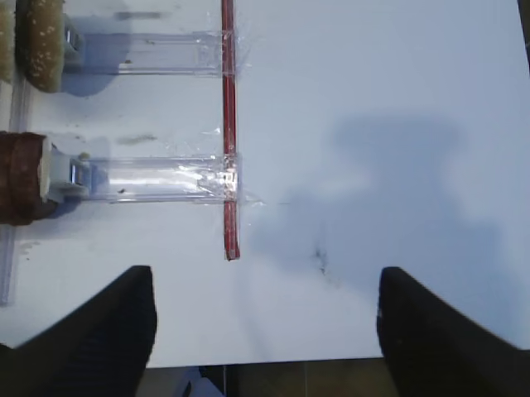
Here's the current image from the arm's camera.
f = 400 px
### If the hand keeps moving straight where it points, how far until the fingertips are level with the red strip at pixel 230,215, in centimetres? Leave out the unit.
19

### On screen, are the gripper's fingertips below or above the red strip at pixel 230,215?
below

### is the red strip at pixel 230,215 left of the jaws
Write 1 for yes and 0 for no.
1

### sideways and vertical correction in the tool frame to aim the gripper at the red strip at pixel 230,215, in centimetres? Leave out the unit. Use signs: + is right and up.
[-3, -7]

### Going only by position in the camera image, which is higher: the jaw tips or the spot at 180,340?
the jaw tips

